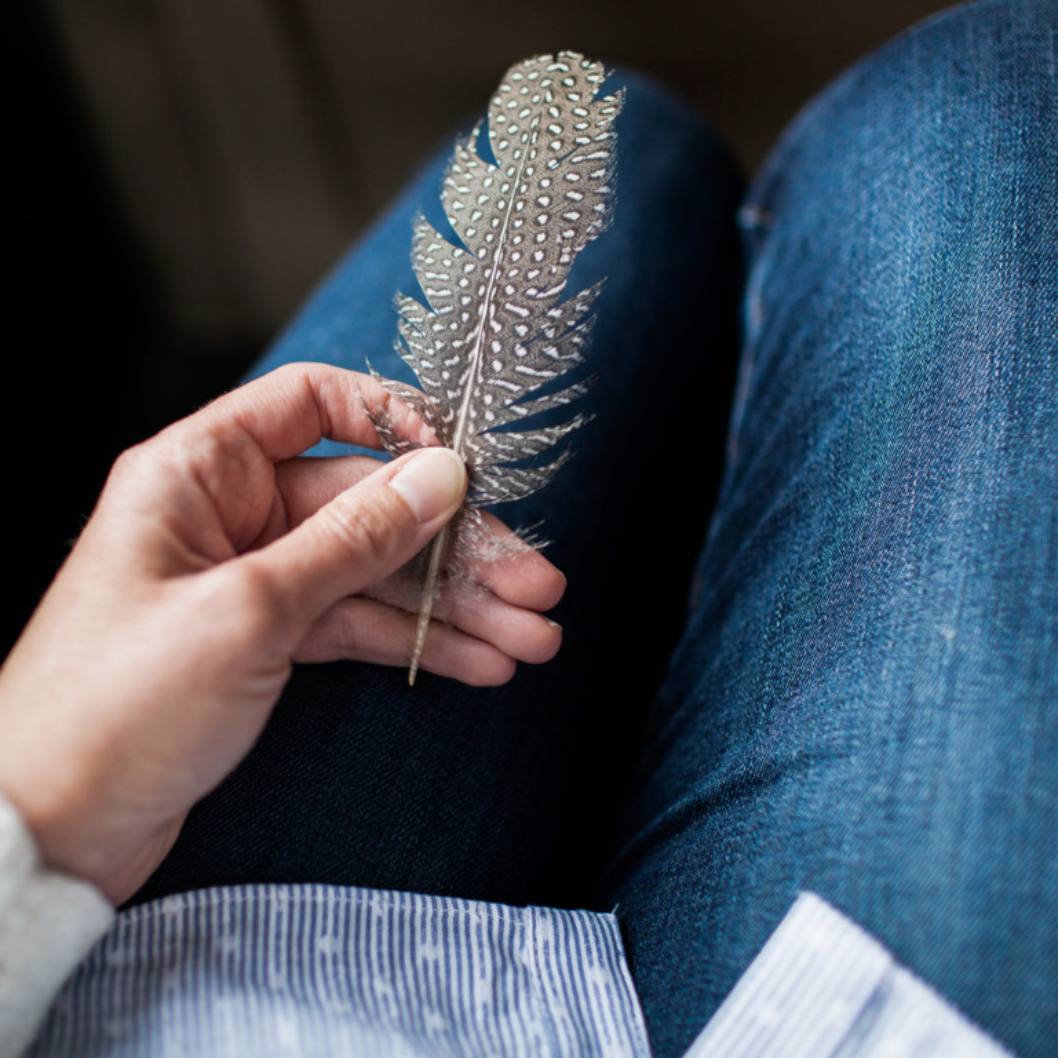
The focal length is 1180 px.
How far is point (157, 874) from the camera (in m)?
0.265
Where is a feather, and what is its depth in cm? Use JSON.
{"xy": [510, 289], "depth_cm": 27.9}
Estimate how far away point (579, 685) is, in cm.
33.2
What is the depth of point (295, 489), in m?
0.291
